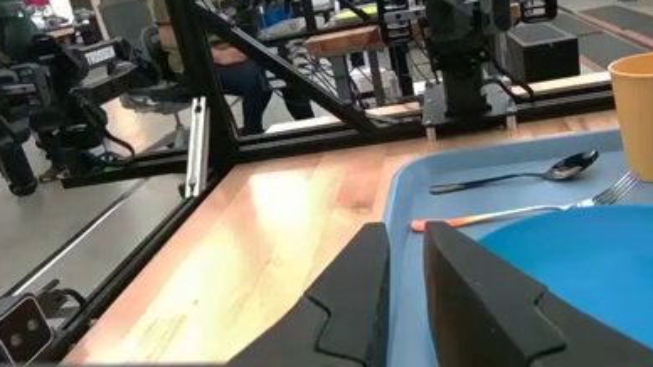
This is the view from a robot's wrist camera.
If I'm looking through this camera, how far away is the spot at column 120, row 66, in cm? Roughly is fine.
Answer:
roughly 102 centimeters
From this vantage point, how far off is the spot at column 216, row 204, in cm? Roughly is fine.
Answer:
roughly 70 centimeters
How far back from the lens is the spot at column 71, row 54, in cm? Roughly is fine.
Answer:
roughly 85 centimeters
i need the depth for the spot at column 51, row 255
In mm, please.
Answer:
roughly 3099 millimeters
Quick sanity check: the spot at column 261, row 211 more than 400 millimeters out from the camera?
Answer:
yep
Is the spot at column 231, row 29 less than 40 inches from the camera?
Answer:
yep
